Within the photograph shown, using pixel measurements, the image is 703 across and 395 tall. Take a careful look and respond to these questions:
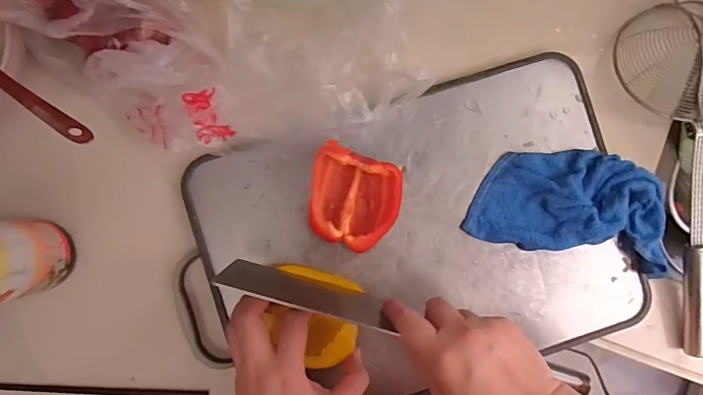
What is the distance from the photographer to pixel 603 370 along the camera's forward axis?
134.4 centimetres

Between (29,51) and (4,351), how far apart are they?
289 millimetres

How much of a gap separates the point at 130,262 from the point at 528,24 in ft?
1.659

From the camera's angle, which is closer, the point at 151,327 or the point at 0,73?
the point at 0,73

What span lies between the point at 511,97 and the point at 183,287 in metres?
0.384

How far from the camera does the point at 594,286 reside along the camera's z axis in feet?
1.398

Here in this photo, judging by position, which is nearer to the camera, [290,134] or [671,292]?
[290,134]

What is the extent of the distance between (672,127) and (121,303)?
0.617 meters

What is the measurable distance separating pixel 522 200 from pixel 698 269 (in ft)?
0.628

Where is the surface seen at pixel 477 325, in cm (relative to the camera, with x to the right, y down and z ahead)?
(9.1, 9.2, 30.0)

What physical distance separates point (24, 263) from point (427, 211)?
358 millimetres

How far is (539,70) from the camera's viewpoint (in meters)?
0.427

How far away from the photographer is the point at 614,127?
0.460m

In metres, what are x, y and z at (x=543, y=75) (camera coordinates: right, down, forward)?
(0.197, -0.125, 0.428)

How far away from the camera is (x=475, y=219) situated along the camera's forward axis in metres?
0.418

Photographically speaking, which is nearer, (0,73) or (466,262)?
(0,73)

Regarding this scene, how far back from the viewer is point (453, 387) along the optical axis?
0.924 ft

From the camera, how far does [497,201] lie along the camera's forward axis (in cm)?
42.0

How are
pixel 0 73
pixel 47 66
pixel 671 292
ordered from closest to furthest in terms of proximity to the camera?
1. pixel 0 73
2. pixel 47 66
3. pixel 671 292

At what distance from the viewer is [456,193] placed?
1.386 feet

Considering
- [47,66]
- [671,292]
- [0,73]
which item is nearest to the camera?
[0,73]

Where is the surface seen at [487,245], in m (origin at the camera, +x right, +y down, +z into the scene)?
(0.137, 0.049, 0.419)

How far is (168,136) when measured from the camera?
385mm
